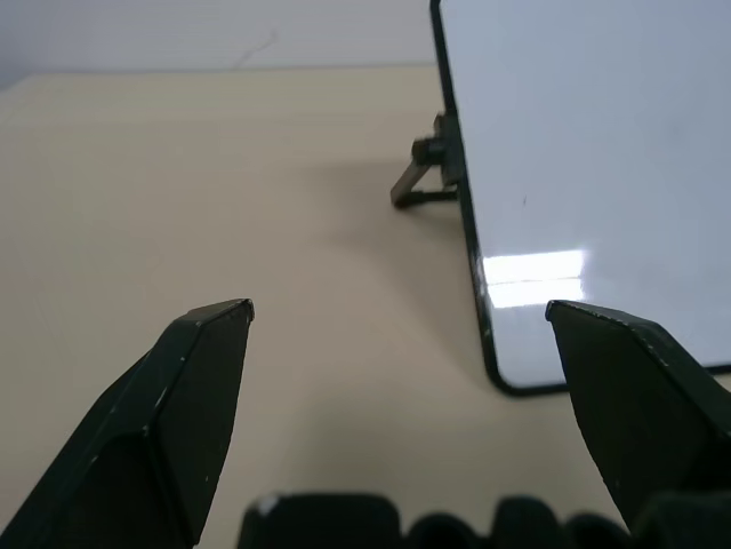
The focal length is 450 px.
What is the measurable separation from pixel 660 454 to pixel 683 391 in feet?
0.035

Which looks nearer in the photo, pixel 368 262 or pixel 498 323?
pixel 498 323

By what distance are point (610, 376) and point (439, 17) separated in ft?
0.680

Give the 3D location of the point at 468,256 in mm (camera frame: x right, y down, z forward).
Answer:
(46, -9, 203)

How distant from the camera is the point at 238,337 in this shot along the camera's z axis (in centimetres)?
9.4

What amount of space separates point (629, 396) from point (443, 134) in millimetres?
165

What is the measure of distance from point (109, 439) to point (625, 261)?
20.6 cm

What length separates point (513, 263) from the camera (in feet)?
0.653

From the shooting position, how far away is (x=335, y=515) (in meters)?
0.053

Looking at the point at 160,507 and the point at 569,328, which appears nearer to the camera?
the point at 160,507

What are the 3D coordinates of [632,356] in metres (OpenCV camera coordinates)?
(0.044, 0.013, 0.073)

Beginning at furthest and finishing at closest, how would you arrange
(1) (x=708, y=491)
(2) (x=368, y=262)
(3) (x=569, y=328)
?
(2) (x=368, y=262)
(3) (x=569, y=328)
(1) (x=708, y=491)

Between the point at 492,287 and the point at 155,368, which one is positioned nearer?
the point at 155,368

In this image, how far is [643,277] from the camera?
0.642 ft

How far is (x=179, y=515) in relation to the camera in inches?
2.56

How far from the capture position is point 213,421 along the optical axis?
0.076 metres

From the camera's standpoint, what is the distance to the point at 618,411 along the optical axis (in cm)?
7.5

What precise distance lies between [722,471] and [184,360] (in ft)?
0.249

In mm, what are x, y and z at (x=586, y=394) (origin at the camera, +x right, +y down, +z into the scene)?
(43, 23, 86)

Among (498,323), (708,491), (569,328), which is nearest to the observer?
(708,491)

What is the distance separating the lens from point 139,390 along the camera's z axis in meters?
0.063

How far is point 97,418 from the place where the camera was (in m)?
0.060
